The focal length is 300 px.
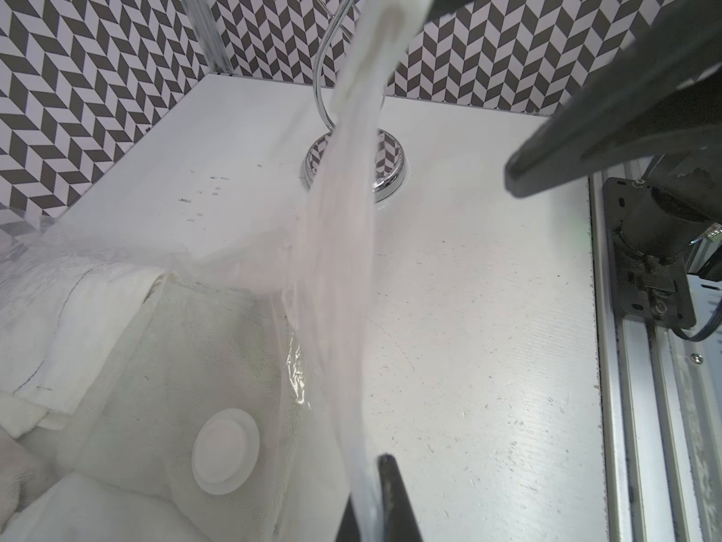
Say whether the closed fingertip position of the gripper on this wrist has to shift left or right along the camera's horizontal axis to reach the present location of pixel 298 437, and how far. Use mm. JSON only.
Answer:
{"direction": "left", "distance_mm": 52}

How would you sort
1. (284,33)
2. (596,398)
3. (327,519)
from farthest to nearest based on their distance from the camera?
(284,33)
(596,398)
(327,519)

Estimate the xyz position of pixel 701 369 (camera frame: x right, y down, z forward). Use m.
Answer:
(0.309, 0.084, 0.276)

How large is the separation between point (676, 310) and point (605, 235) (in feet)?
0.32

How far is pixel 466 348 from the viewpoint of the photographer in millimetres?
295

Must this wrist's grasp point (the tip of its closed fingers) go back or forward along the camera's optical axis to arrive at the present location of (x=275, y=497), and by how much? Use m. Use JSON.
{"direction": "forward", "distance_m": 0.138}

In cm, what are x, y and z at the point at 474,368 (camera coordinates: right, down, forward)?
(10.7, 8.7, 28.5)

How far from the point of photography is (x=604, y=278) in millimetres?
326

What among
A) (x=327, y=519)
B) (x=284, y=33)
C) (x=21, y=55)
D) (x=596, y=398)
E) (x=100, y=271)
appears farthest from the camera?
(x=284, y=33)

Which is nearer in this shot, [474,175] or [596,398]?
[596,398]

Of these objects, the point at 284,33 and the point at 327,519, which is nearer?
the point at 327,519

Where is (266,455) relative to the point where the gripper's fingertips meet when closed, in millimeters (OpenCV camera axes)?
(-76, 89, 150)

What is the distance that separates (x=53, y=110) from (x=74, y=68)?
6.4 centimetres

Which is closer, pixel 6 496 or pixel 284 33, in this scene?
pixel 6 496

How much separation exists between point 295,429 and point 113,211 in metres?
0.39

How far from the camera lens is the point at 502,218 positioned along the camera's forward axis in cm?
37.7

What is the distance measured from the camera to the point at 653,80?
0.06 meters

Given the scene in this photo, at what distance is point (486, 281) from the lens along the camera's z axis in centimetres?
33.3

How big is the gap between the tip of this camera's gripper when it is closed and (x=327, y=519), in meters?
0.18

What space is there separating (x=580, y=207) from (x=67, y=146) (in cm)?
70.1

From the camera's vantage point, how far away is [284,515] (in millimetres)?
226

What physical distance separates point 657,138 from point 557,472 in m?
0.26

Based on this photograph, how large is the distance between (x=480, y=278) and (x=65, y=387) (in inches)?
16.85

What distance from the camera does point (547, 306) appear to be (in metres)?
0.32

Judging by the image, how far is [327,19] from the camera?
0.54 meters

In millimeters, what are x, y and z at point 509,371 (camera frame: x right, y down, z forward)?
(138, 89, 283)

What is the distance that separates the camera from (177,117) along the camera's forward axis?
535 mm
